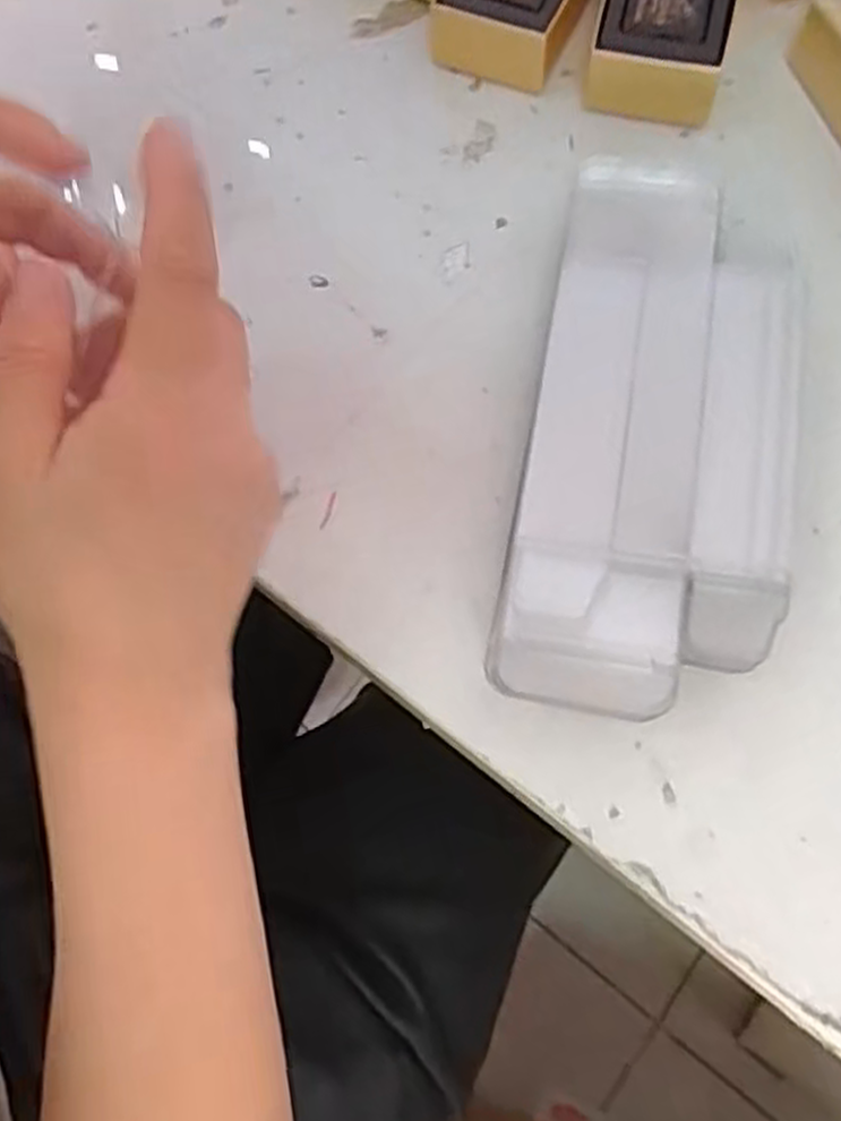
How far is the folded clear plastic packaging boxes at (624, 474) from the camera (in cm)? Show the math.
Endpoints: (700, 174), (600, 715)
Physical size: about 19.5 cm
Size in pixels = sqrt((700 - 600)^2 + (715 - 174)^2) = 550 px
Focal length: about 900 px
Depth = focal length * physical size / size in pixels = 900 * 19.5 / 550 = 31.9 cm
